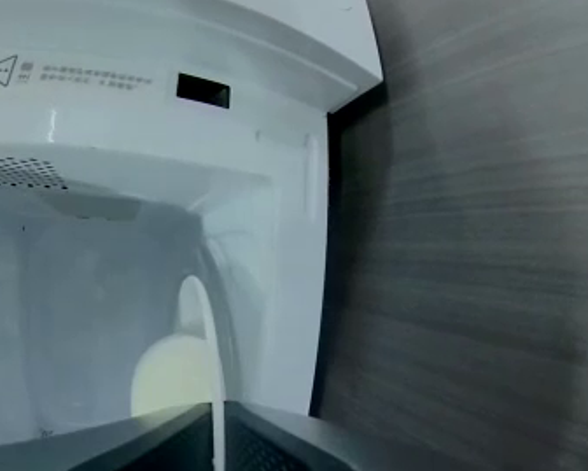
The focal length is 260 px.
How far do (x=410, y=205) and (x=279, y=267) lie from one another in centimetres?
6.1

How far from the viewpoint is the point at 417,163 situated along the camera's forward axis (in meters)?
0.112

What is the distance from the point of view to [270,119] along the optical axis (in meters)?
0.116

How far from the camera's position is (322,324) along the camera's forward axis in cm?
13.9

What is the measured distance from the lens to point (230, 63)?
0.099 metres

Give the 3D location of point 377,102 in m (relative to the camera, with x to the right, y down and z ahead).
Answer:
(0.043, -0.066, 0.131)

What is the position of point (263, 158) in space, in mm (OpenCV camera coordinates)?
(-12, -34, 115)

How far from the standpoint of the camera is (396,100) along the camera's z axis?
12.3 centimetres

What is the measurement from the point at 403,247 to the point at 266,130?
76 millimetres

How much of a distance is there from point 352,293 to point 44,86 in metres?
0.157

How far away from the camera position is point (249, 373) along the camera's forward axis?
11.4 cm

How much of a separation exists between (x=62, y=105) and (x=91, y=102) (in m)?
0.011

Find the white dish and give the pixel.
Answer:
(195, 342)

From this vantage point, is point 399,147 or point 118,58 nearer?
point 118,58

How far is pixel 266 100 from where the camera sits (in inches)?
4.51

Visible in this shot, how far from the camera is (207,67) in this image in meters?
0.097

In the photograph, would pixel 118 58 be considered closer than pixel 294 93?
Yes
